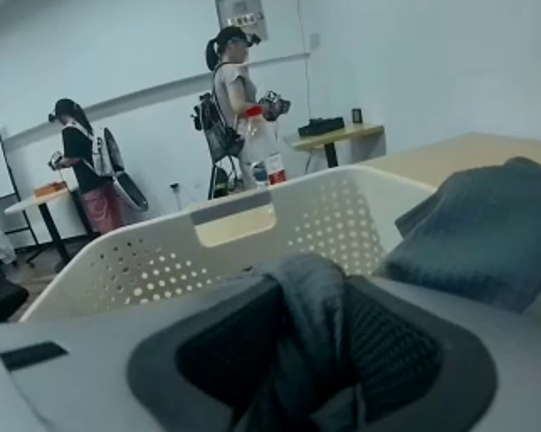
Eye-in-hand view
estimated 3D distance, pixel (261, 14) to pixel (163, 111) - 1.5 metres.
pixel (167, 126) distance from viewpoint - 2.6 metres.
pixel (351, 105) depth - 1.8 metres.
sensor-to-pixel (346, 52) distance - 1.6 metres.
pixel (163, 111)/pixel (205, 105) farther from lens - Pixel (163, 111).
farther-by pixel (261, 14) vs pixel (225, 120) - 0.6 metres.
